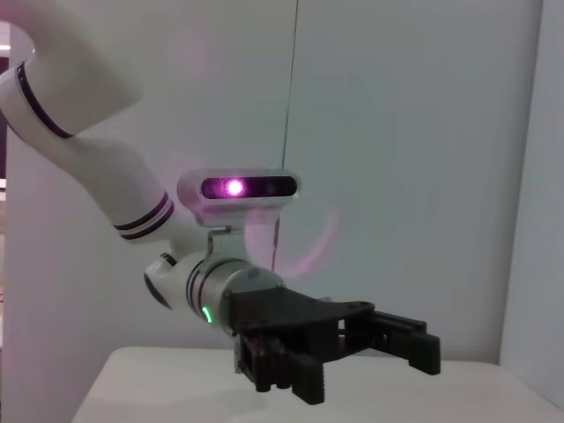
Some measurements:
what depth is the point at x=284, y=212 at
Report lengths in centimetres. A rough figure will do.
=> 77
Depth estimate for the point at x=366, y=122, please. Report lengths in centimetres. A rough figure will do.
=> 77
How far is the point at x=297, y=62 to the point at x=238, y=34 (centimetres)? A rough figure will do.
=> 9
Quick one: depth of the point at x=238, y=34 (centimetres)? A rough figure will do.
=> 73
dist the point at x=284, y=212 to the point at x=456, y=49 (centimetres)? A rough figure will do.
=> 34
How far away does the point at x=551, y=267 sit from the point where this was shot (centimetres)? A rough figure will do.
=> 72
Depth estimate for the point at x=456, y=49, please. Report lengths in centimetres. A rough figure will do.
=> 77
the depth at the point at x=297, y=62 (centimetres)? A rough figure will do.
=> 75
